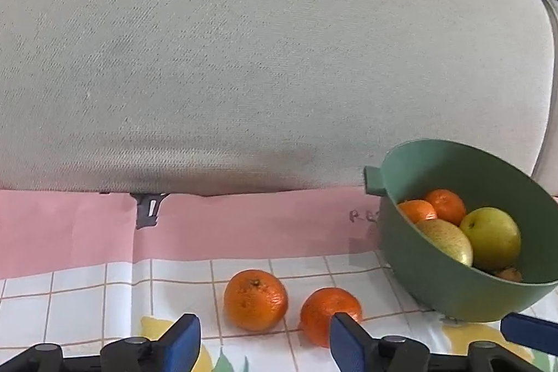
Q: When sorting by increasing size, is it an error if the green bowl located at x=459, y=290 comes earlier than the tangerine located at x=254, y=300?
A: Yes.
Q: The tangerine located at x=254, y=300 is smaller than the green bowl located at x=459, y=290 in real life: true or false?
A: True.
